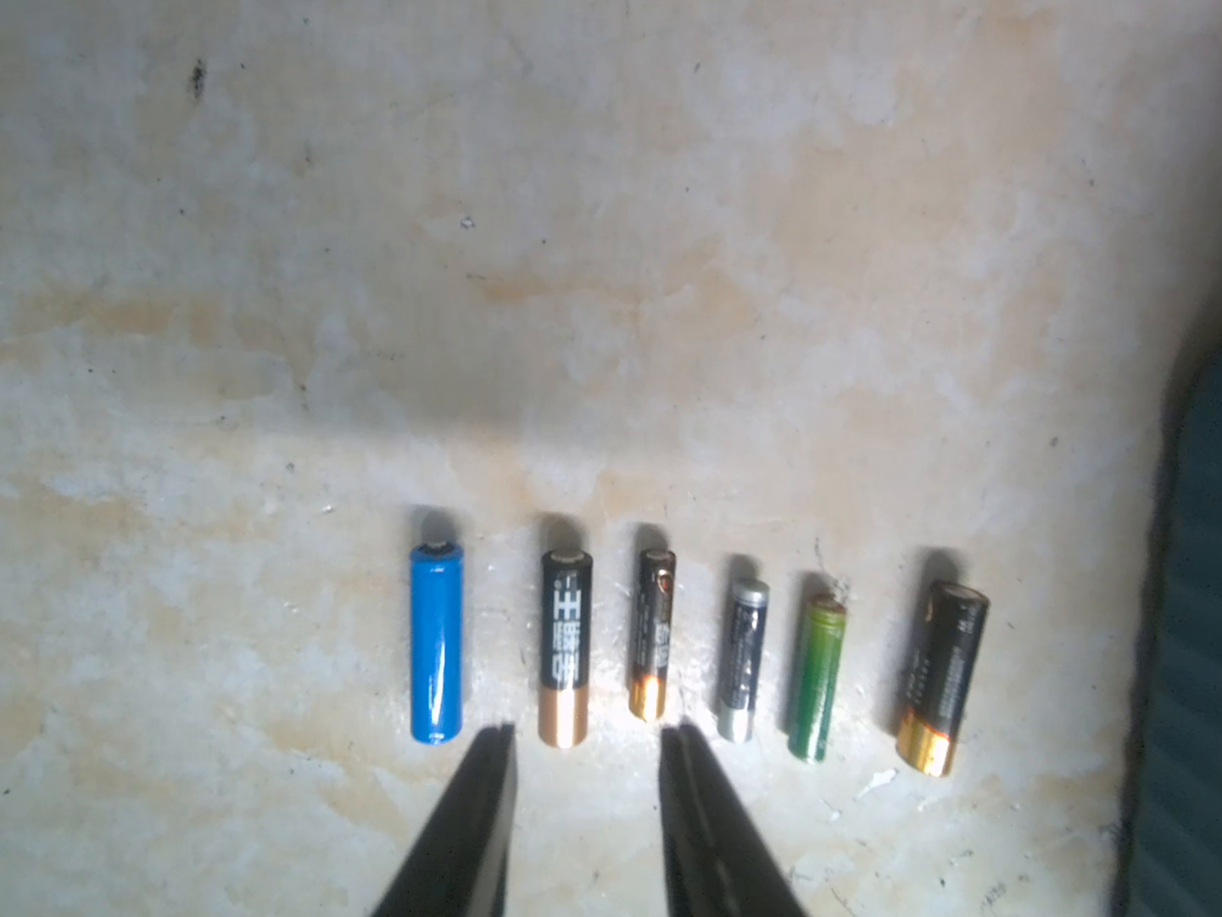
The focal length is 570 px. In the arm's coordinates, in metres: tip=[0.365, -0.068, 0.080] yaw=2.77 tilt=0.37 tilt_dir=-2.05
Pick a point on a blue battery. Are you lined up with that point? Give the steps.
Blue battery: at (438, 561)
Where the gripper would land: (595, 613)
Offset right in the image ~ -0.040 m
Offset up in the image ~ 0.014 m
Image right, in the arm's axes = (cos(yaw), sin(yaw)) = (cos(2.77), sin(2.77)) = (-0.932, 0.363)
Image up, in the arm's axes = (-sin(yaw), cos(yaw)) = (-0.363, -0.932)
Move = offset right * image right + offset up * image up = -0.040 * (-0.932, 0.363) + 0.014 * (-0.363, -0.932) = (0.032, -0.028) m
New position = tip + move = (0.365, -0.068) + (0.032, -0.028) = (0.397, -0.096) m
Length of the move = sqrt(0.032**2 + (-0.028)**2) = 0.043 m
Lined up (within 0.02 m)? 0.043 >= 0.02, so no
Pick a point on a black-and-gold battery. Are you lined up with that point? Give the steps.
Black-and-gold battery: at (653, 595)
Where the gripper would land: (595, 613)
Offset right in the image ~ 0.015 m
Offset up in the image ~ 0.004 m
Image right, in the arm's axes = (cos(yaw), sin(yaw)) = (cos(2.77), sin(2.77)) = (-0.932, 0.363)
Image up, in the arm's axes = (-sin(yaw), cos(yaw)) = (-0.363, -0.932)
Move = offset right * image right + offset up * image up = 0.015 * (-0.932, 0.363) + 0.004 * (-0.363, -0.932) = (-0.015, 0.002) m
New position = tip + move = (0.365, -0.068) + (-0.015, 0.002) = (0.350, -0.066) m
Length of the move = sqrt((-0.015)**2 + 0.002**2) = 0.015 m
Lined up (within 0.02 m)? 0.015 < 0.02, so yes
